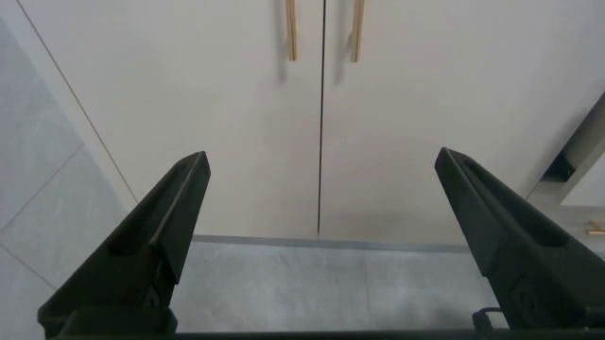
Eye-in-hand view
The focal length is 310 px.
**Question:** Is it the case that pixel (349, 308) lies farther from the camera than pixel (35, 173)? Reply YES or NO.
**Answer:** YES

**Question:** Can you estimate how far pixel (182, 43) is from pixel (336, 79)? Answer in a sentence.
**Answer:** It's about 20.6 centimeters.

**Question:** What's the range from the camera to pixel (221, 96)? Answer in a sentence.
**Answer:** I'd estimate 44.7 centimeters.

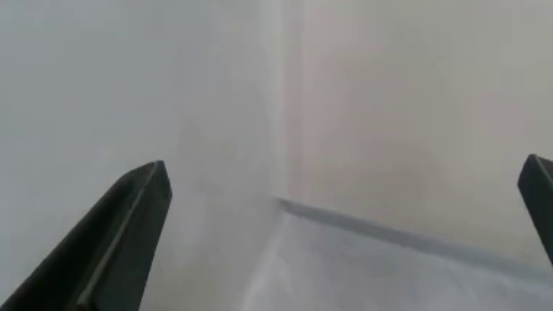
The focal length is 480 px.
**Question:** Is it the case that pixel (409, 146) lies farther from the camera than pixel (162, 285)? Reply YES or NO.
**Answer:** YES

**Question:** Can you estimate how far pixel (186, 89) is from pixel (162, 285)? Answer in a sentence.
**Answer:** It's about 21.5 centimeters.

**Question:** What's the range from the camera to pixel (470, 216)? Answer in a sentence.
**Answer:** I'd estimate 66.2 centimeters.

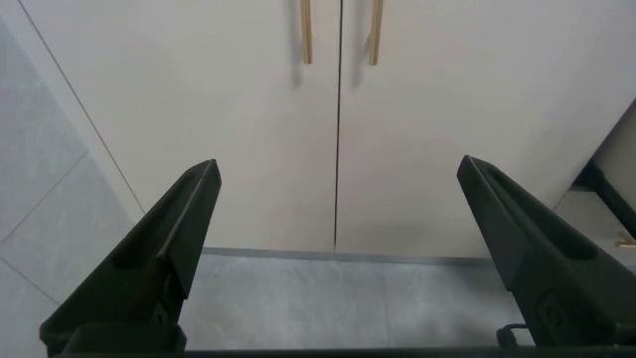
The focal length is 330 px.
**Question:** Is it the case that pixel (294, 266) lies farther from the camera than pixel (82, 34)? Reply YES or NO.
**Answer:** YES

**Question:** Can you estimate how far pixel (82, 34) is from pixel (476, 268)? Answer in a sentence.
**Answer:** It's about 84.7 centimeters.

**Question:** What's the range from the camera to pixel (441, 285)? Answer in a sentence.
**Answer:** I'd estimate 72.5 centimeters.

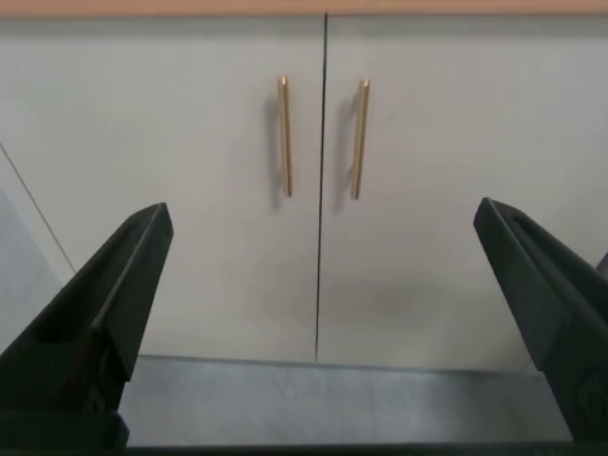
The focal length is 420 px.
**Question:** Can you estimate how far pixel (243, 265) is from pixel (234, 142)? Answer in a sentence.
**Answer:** It's about 19.8 centimeters.

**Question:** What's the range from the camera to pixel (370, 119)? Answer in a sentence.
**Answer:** I'd estimate 42.6 centimeters.

